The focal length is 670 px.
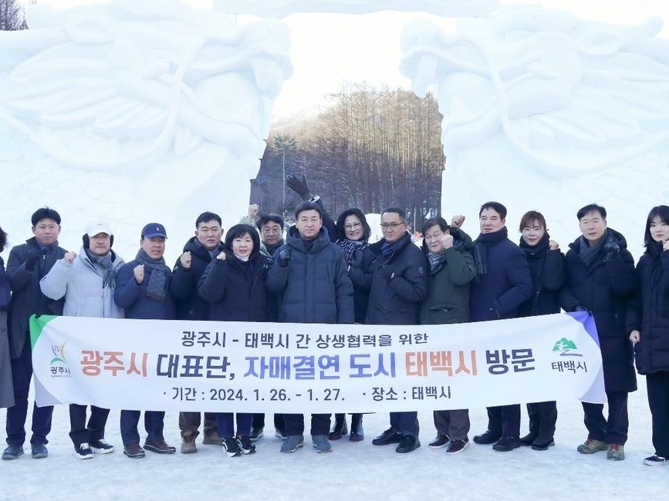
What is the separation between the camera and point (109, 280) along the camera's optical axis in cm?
395

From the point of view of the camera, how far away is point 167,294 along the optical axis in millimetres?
3979

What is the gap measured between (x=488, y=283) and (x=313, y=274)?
3.38ft

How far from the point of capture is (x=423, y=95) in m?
9.69

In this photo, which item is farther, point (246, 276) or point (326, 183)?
point (326, 183)

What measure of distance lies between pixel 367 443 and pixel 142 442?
1.38m

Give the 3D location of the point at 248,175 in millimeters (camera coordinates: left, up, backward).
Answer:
(1209, 1055, -9479)

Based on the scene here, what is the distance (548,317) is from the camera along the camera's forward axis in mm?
3787

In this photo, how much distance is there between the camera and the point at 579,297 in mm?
3845

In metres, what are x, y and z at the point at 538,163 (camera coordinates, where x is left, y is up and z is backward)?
(-2.62, 1.11, -8.61)

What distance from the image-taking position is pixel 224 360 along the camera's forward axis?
151 inches

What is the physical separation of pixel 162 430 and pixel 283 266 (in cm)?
122

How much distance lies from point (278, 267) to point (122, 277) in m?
0.91

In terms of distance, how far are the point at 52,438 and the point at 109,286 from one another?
1119 millimetres

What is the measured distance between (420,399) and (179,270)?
156cm

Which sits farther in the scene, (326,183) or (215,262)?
(326,183)

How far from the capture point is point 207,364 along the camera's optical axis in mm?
3838

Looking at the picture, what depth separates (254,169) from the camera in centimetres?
952

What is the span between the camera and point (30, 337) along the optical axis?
3.82 m

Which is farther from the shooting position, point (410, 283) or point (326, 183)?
point (326, 183)

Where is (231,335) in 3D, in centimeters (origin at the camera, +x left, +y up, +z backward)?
(59, -49, -387)
